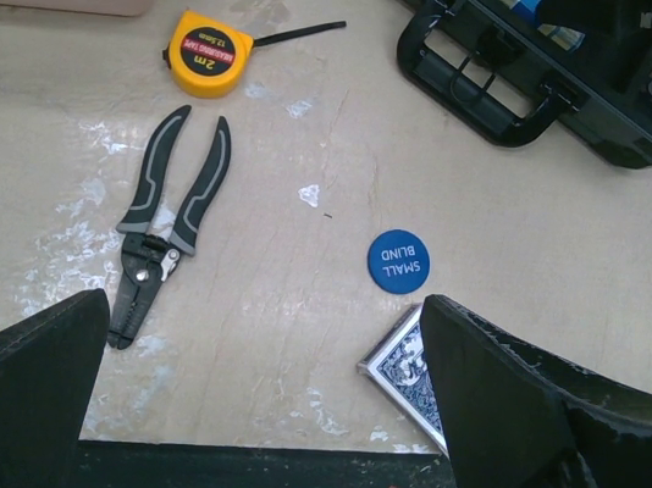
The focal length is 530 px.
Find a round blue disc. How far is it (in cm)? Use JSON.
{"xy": [399, 260], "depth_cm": 39.9}
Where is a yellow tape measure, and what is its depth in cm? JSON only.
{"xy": [205, 54], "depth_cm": 38.7}
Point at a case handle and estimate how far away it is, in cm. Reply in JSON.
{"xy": [510, 132], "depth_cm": 42.4}
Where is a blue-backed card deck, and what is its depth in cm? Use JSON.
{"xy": [392, 365], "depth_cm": 36.5}
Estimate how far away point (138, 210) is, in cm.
36.2
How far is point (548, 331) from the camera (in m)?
0.41
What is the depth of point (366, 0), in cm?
44.8
